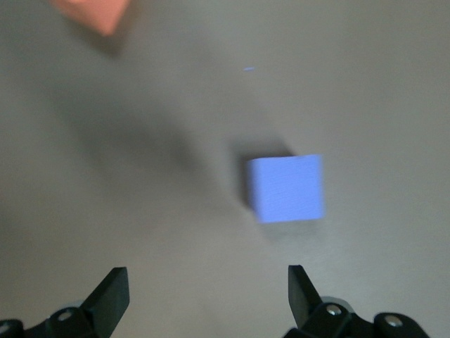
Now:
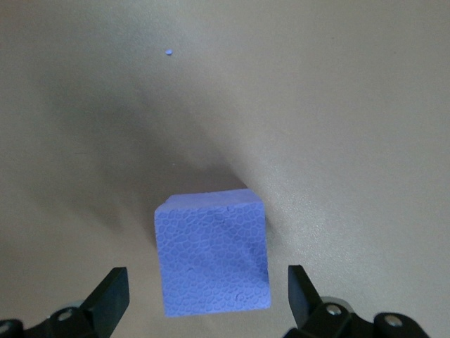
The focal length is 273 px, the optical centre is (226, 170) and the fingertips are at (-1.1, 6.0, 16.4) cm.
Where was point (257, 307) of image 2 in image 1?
[314, 217]
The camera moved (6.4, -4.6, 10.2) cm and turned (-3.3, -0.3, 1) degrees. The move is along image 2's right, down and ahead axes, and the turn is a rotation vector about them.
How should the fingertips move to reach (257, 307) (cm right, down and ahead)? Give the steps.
In image 1: (314, 217)
Lens distortion: small
With the camera's turn undone = (314, 217) rotated by (3.3, 0.3, -1) degrees = (316, 199)
Disparity in y = 199 - 307 = -108 px
Pixels from centre = 199 - 170 = 29 px
Depth = (focal length · move down - pixels from centre · move ahead) / disparity = (273 · (-4.6) - 29 · 10.2) / (-108) = (-1255.8 - 295.8) / (-108) = -1551.6 / (-108) = 14.4 cm
Right of the camera = (x - centre x) · depth / focal length = (257 - 226) · 14.4 / 273 = 1.6 cm
Down from the camera = (y - centre y) · depth / focal length = (307 - 170) · 14.4 / 273 = 7.2 cm
From the fingertips = (right, down, depth) - fingertips = (1.6, 7.2, 14.4) - (-1.1, 6.0, 16.4) = (2.7, 1.2, -2.0) cm
Between the fingers? maybe
